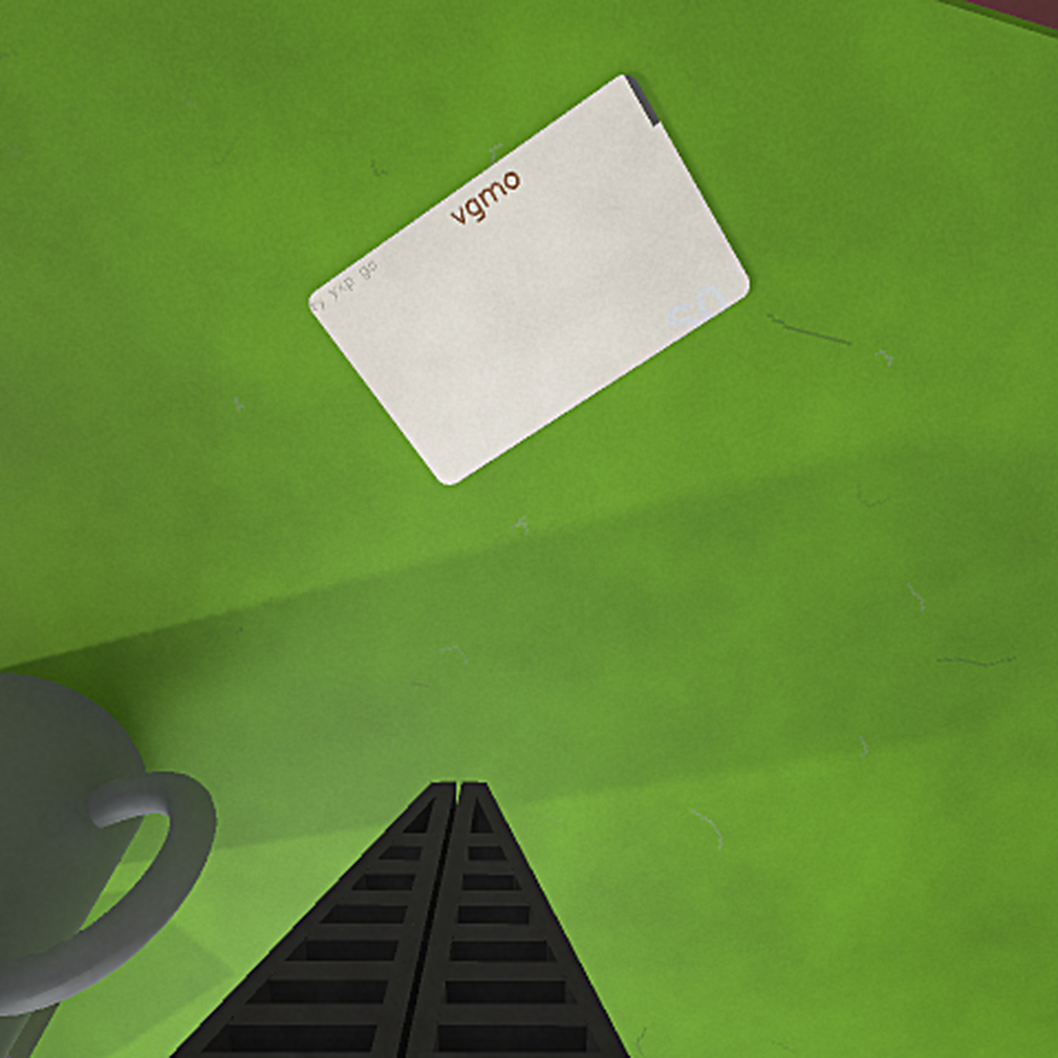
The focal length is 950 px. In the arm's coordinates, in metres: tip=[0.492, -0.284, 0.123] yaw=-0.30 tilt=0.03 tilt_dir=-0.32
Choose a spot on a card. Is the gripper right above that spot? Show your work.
Card: at (534, 283)
Where the gripper would land: (490, 520)
Gap right in the image ~ 0.010 m
Gap up in the image ~ 0.058 m
Image right, in the arm's axes = (cos(yaw), sin(yaw)) = (cos(-0.30), sin(-0.30)) = (0.955, -0.296)
Image up, in the arm's axes = (-sin(yaw), cos(yaw)) = (0.296, 0.955)
Move = gap right * image right + gap up * image up = 0.010 * (0.955, -0.296) + 0.058 * (0.296, 0.955) = (0.027, 0.052) m
New position = tip + move = (0.492, -0.284) + (0.027, 0.052) = (0.519, -0.232) m
Distance to move = sqrt(0.027**2 + 0.052**2) = 0.059 m
Lined up (within 0.02 m)? 0.059 >= 0.02, so no
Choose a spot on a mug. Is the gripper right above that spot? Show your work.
Mug: at (9, 860)
Where the gripper would land: (490, 520)
Gap right in the image ~ -0.100 m
Gap up in the image ~ -0.057 m
Image right, in the arm's axes = (cos(yaw), sin(yaw)) = (cos(-0.30), sin(-0.30)) = (0.955, -0.296)
Image up, in the arm's axes = (-sin(yaw), cos(yaw)) = (0.296, 0.955)
Move = gap right * image right + gap up * image up = -0.100 * (0.955, -0.296) + (-0.057) * (0.296, 0.955) = (-0.112, -0.025) m
New position = tip + move = (0.492, -0.284) + (-0.112, -0.025) = (0.380, -0.309) m
Distance to move = sqrt((-0.112)**2 + (-0.025)**2) = 0.115 m
Lined up (within 0.02 m)? 0.115 >= 0.02, so no
